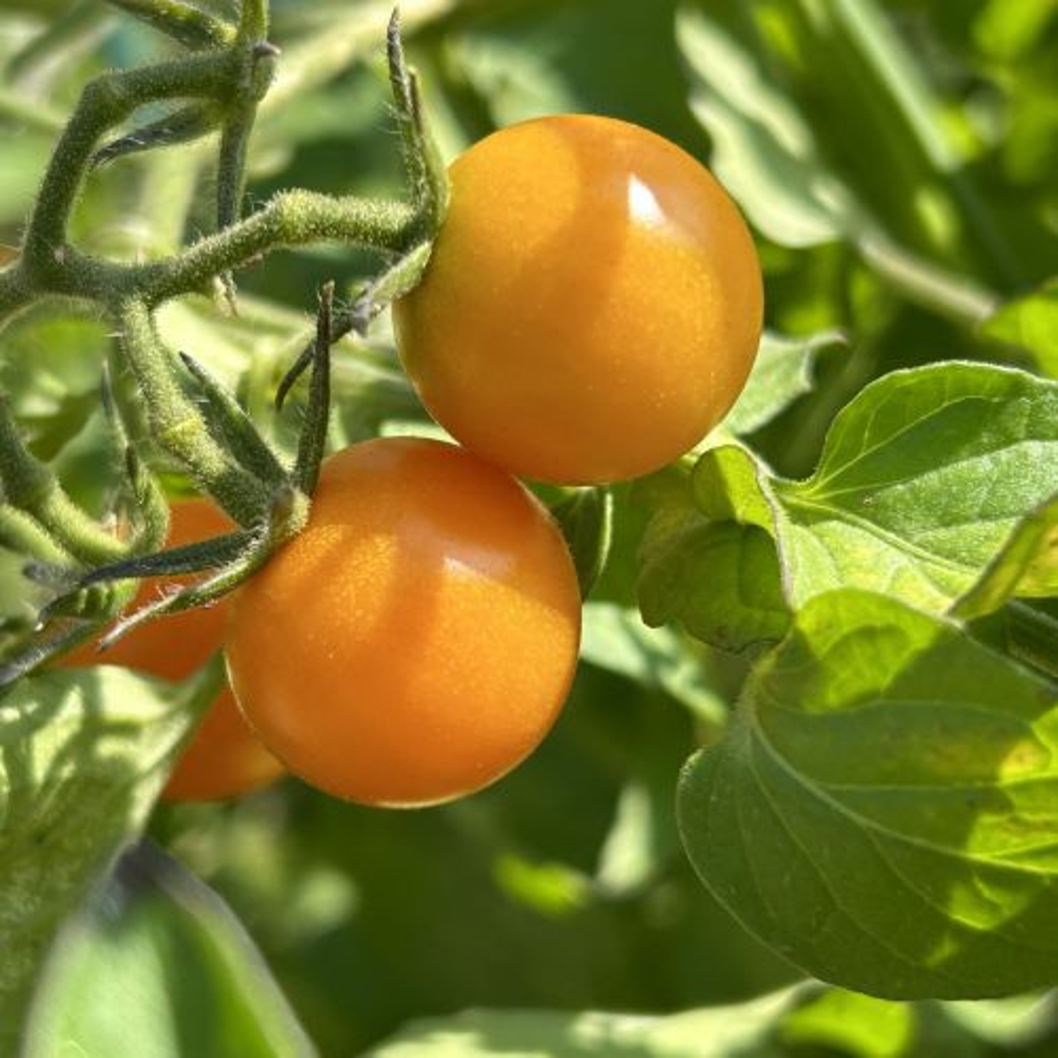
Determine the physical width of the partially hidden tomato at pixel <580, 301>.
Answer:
2.4cm
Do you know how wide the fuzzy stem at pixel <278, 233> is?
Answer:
0.3cm
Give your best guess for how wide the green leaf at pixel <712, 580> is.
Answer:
1.2cm
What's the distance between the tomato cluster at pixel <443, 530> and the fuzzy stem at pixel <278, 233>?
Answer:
2.4cm
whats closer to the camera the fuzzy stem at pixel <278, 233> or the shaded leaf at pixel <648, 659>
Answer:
The fuzzy stem
